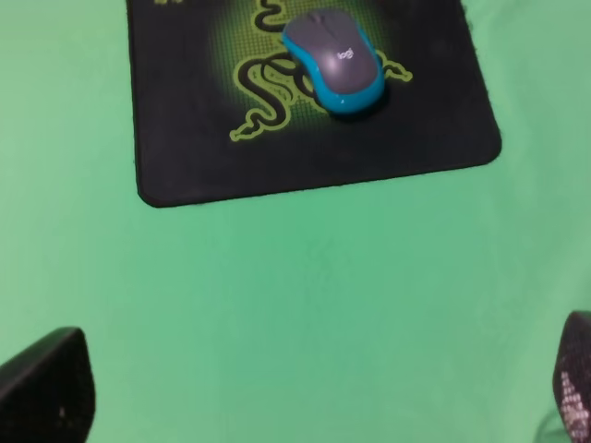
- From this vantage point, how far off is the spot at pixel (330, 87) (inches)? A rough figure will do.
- I'd say 16 in.
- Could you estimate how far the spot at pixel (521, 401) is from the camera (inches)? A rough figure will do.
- It's 14 in away.
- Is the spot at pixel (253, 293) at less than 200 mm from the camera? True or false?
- false
